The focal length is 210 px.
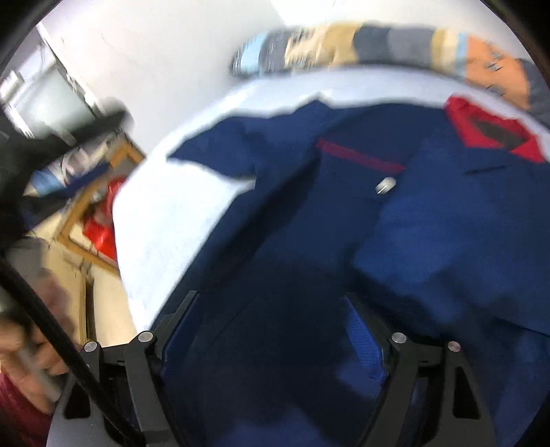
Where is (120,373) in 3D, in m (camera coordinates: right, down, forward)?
(-0.060, 0.054, 0.054)

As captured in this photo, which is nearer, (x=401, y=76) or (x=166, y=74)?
(x=401, y=76)

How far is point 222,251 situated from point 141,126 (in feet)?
2.75

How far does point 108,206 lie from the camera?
768 mm

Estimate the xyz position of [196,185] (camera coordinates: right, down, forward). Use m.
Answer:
(-0.139, -0.095, 0.362)

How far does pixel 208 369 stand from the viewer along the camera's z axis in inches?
6.05

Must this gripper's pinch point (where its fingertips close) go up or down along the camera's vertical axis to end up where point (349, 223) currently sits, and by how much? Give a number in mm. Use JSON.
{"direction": "up", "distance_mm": 48}

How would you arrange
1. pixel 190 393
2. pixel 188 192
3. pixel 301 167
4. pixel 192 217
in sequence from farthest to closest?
pixel 188 192 > pixel 192 217 > pixel 301 167 > pixel 190 393

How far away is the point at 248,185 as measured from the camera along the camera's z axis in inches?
11.11

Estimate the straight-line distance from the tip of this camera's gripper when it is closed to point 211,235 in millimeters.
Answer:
113

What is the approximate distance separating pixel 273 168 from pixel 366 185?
0.11m

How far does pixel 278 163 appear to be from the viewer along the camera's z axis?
23.5cm

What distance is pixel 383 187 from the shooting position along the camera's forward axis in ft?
0.54

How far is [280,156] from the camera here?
246 millimetres

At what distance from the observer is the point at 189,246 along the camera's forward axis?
10.40 inches

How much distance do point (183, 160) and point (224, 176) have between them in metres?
0.23

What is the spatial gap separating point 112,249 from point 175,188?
73.9 cm

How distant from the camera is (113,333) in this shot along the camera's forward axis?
2.733 feet

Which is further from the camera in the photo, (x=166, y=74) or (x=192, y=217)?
(x=166, y=74)

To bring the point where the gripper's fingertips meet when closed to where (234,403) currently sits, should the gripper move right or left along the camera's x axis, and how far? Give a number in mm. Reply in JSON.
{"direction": "left", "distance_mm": 31}

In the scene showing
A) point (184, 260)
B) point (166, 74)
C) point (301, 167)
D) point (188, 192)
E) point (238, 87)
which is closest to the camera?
point (301, 167)

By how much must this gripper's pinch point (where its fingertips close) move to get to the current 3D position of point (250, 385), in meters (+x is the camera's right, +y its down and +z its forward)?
(-0.018, 0.077, 0.004)

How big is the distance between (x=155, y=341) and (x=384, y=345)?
0.09 meters

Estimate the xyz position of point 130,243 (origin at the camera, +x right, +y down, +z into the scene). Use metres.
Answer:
(-0.295, 0.012, 0.372)

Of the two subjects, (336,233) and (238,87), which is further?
(238,87)

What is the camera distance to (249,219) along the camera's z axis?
0.21m

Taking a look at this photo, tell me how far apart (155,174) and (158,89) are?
478 mm
